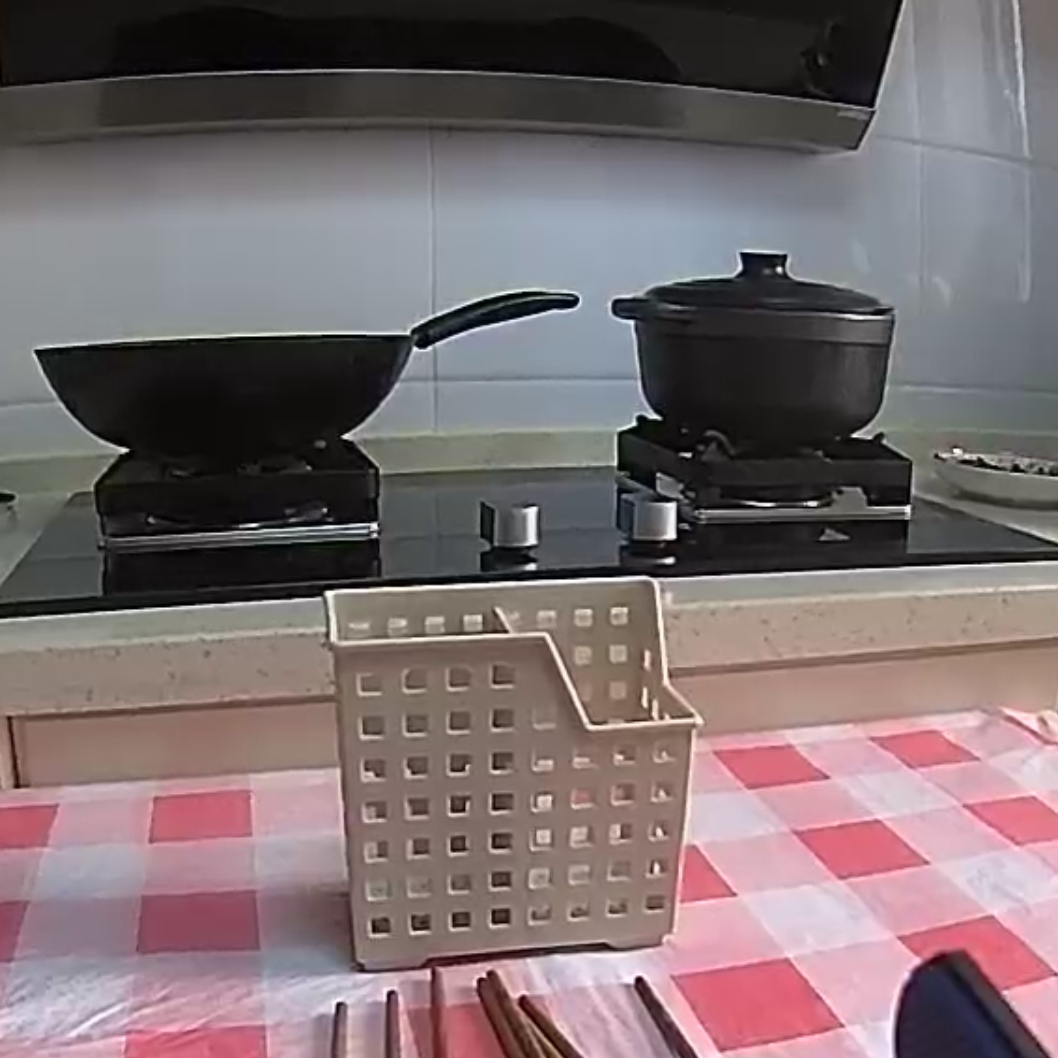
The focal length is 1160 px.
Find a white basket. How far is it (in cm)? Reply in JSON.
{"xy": [514, 728], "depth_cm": 44.8}
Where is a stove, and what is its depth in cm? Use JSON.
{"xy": [161, 535], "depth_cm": 83.5}
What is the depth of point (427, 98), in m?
1.038
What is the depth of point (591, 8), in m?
0.986
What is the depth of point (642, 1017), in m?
0.436
